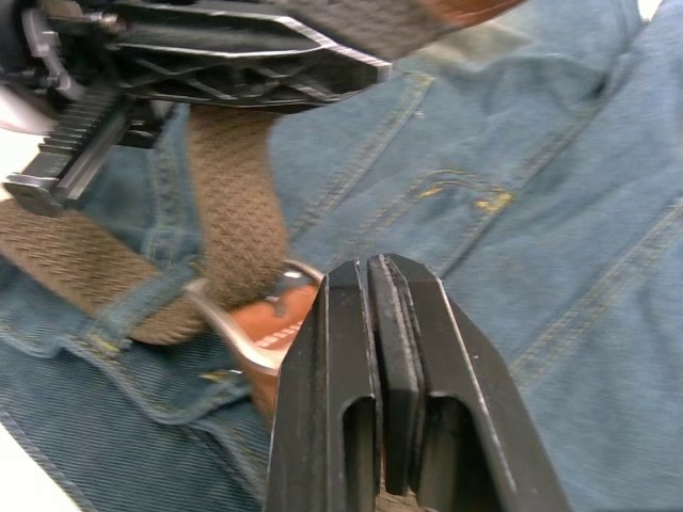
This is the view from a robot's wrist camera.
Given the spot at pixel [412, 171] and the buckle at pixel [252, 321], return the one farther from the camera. The spot at pixel [412, 171], by depth.
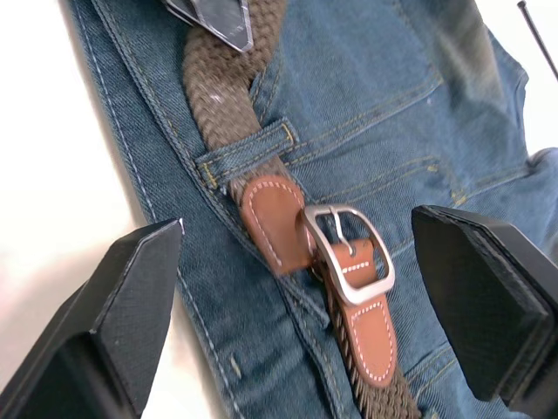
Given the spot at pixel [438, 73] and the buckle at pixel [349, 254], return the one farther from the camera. The spot at pixel [438, 73], by depth.
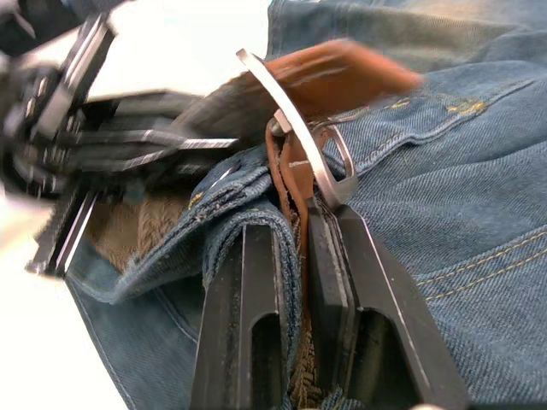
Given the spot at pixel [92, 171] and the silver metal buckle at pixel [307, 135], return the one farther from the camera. The spot at pixel [92, 171], by depth.
